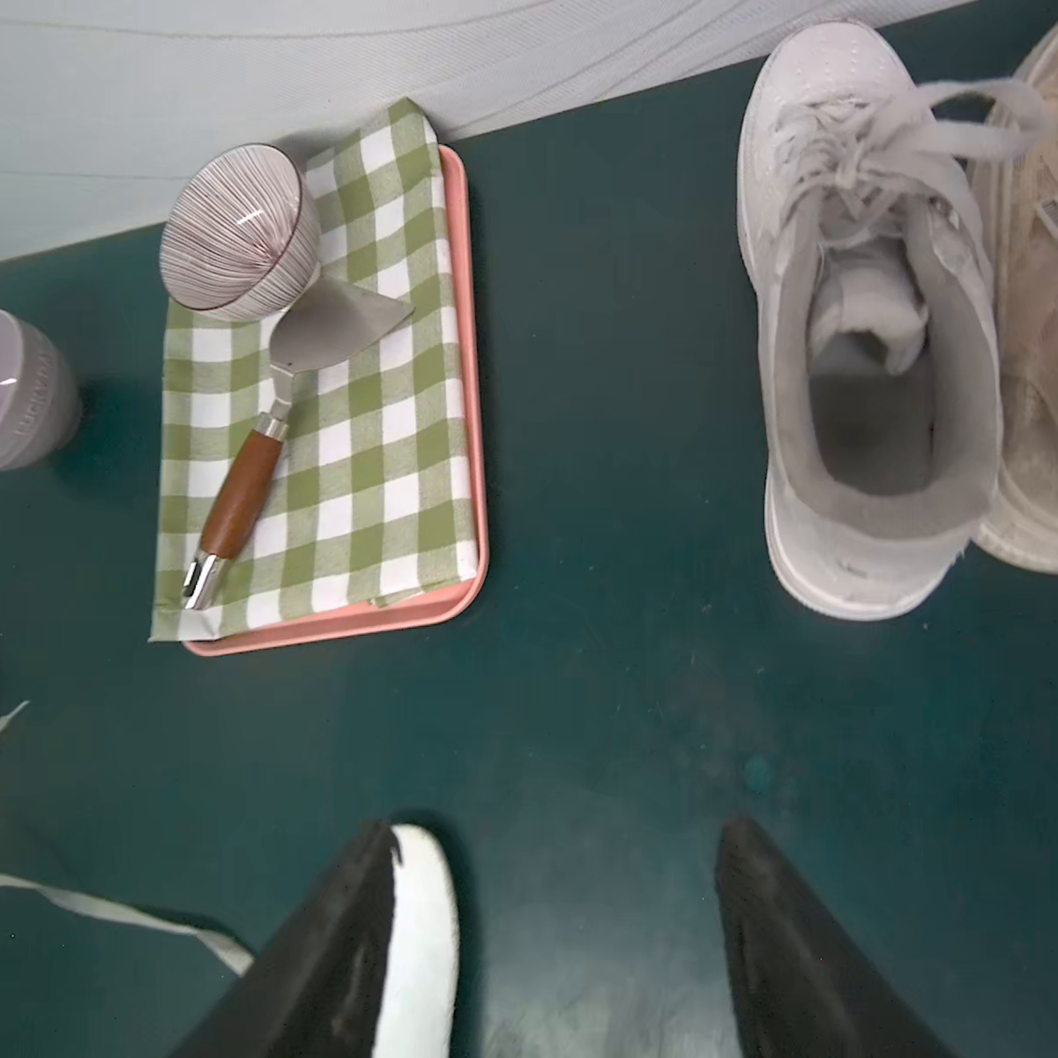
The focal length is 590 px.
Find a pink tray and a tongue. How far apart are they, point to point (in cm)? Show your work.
Pink tray: pixel (366, 619), depth ≈ 35.3 cm
Tongue: pixel (866, 299), depth ≈ 21.3 cm
Gap across the image ≈ 25.4 cm
Depth gap = 35.3 − 21.3 = 14.0 cm
Straight-line distance = √(gap across the image² + depth gap²) = √(25.4² + 14.0²) = 29.0 cm
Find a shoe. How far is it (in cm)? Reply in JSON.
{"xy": [860, 218], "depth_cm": 21.0}
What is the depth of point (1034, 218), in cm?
24.3
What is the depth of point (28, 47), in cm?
37.6
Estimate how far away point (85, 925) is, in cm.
37.2
